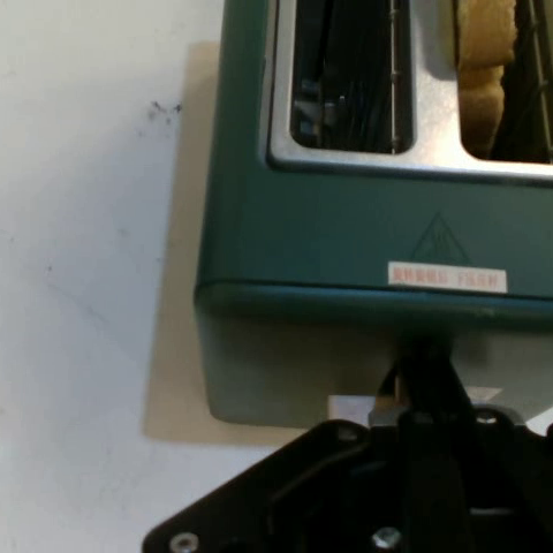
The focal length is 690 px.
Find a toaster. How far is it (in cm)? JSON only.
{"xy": [362, 239], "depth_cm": 17.7}
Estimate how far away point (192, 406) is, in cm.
31.4
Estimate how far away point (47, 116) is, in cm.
36.7
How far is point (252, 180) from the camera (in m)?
0.181
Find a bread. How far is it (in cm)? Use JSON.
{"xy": [487, 29], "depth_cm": 18.6}
